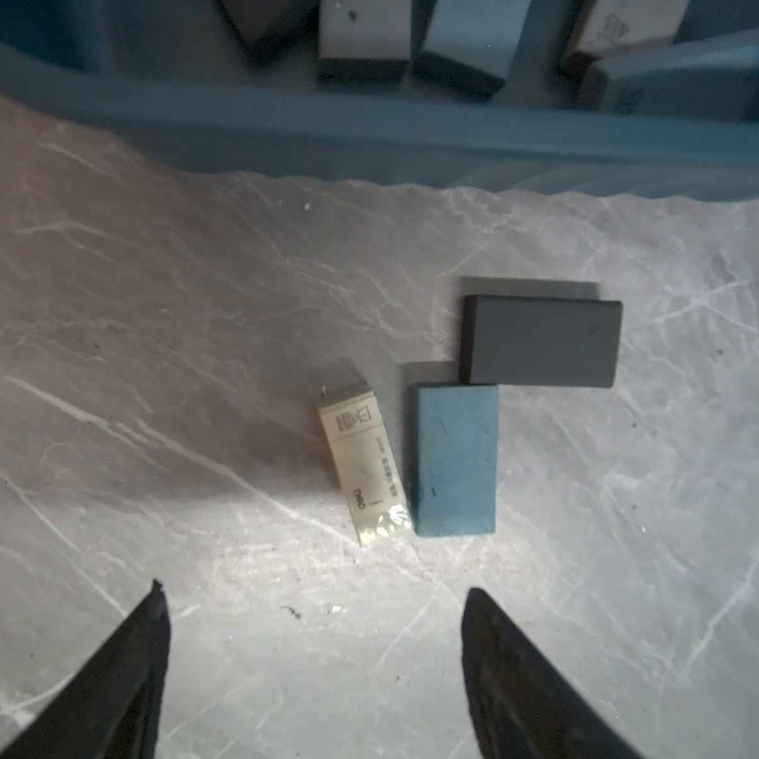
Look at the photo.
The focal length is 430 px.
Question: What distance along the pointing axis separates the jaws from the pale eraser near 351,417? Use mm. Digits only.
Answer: 42

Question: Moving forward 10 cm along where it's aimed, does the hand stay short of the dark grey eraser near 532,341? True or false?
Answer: false

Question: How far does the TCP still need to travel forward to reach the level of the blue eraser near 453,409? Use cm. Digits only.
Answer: 4.6

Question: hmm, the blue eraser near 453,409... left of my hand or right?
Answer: right

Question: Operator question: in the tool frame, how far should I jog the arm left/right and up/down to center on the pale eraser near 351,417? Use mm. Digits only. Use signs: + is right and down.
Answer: (9, -22)

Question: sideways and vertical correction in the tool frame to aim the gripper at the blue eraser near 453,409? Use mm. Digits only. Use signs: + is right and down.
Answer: (40, -22)

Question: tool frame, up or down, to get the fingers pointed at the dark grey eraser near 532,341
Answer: up

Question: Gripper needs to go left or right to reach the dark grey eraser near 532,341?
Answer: right

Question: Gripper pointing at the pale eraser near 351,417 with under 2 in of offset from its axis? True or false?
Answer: true

